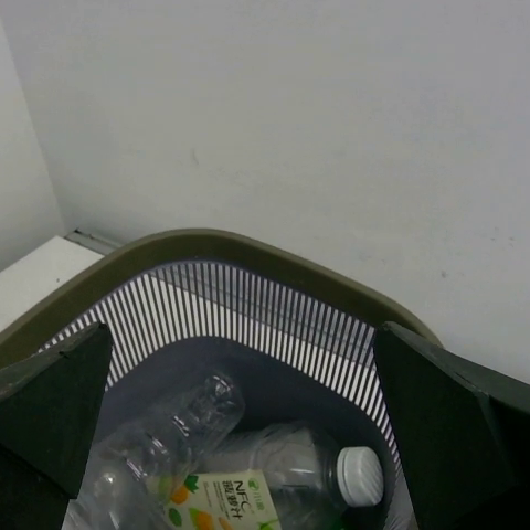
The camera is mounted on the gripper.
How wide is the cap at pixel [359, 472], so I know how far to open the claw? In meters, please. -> 0.031m
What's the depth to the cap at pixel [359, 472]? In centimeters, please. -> 30.8cm
